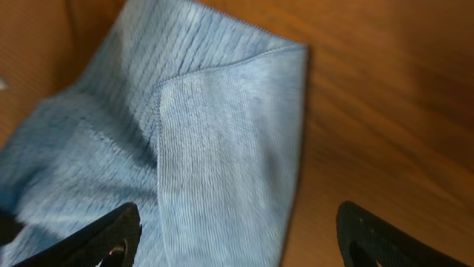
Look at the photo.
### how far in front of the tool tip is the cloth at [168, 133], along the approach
4.3 inches

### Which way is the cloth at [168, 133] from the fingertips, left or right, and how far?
left 2.2 inches

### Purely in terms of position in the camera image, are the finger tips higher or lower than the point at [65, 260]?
higher

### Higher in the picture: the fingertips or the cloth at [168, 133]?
the cloth at [168, 133]

